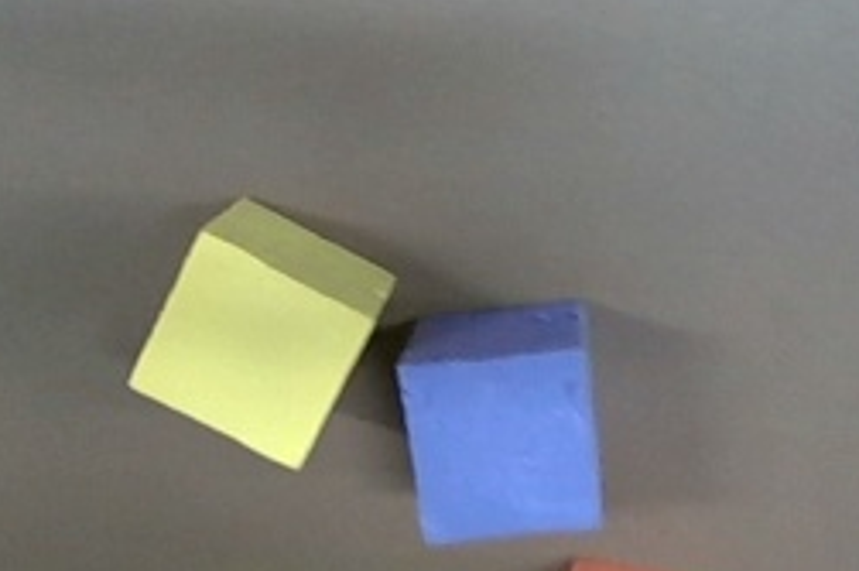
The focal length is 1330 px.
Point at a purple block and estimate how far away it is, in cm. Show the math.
Position in the image: (497, 384)
Opposite edges: (408, 433), (592, 414)
Size in pixels = √((592 − 408)² + (433 − 414)²) = 185 px
Real size ≈ 6.0 cm
Distance = focal length × real size / size in pixels = 1330 × 6.0 / 185 = 43.1 cm
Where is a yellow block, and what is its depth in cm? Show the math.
Position in the image: (261, 333)
Opposite edges: (212, 425), (310, 233)
Size in pixels = √((310 − 212)² + (425 − 233)²) = 216 px
Real size ≈ 7.2 cm
Distance = focal length × real size / size in pixels = 1330 × 7.2 / 216 = 44.3 cm
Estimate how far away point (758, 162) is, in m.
0.47
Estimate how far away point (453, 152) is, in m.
0.47
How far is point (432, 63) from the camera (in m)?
0.47
